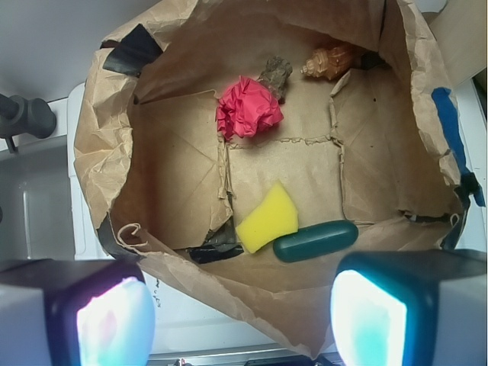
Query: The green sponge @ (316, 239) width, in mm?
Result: Around 26mm, I'd say.
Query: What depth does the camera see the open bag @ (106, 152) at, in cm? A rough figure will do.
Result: About 16cm.
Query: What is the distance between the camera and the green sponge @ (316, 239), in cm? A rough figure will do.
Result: Estimated at 21cm.
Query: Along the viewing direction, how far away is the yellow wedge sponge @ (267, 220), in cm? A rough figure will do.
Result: Close to 21cm.
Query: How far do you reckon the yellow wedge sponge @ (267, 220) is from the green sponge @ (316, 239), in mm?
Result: Roughly 45mm.
